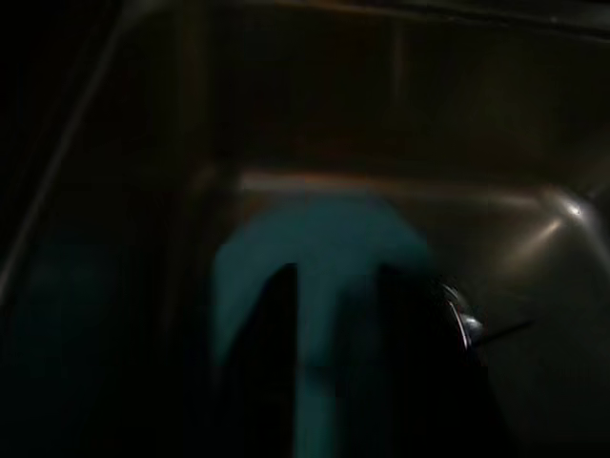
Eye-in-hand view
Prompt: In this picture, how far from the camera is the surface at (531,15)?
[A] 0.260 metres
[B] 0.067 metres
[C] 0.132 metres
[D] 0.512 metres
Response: [A]

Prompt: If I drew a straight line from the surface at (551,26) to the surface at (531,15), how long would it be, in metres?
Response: 0.018 metres.

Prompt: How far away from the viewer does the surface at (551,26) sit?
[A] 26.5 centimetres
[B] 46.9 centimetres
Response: [A]

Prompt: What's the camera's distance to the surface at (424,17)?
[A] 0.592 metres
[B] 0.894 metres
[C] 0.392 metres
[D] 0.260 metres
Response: [D]

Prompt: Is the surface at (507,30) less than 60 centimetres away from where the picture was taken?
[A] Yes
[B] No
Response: [A]

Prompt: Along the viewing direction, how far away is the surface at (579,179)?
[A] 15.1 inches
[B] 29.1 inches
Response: [A]

